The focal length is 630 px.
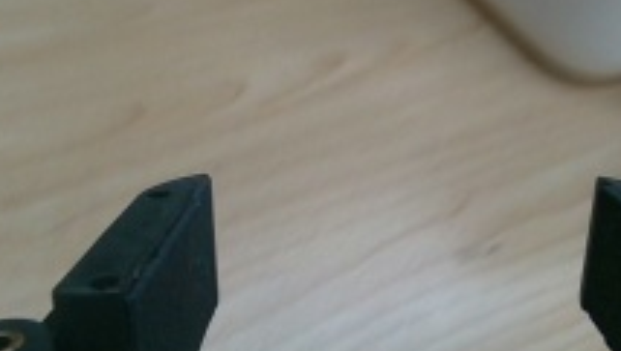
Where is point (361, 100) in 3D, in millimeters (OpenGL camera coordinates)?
(22, 32, -272)

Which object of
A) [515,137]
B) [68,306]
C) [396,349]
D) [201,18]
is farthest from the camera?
[201,18]

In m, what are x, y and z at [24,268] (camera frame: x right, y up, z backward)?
(-0.089, -0.029, -0.201)

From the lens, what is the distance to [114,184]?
0.744ft

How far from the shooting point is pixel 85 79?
26.0 centimetres

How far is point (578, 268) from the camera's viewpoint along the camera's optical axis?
22.5 cm

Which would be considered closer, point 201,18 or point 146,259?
point 146,259

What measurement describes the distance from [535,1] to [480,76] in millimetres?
41

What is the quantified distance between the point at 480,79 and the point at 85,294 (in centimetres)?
25.1

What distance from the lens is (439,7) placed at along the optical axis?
327mm

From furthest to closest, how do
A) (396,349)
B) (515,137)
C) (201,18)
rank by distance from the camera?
(201,18)
(515,137)
(396,349)

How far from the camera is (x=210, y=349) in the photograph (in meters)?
0.191

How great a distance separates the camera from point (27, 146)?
23.4 cm

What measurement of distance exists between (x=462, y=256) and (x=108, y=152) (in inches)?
5.31

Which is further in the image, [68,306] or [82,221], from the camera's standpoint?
[82,221]

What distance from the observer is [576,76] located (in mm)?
297

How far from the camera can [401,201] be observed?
237 millimetres

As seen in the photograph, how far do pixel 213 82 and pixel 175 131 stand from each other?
3.2cm

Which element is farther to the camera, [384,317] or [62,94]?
[62,94]

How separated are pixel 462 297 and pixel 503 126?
92 millimetres

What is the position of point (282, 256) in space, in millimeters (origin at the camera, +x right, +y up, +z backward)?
(-9, -28, -215)

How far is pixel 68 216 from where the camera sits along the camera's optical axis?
0.709ft

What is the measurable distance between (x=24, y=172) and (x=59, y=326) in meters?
0.172
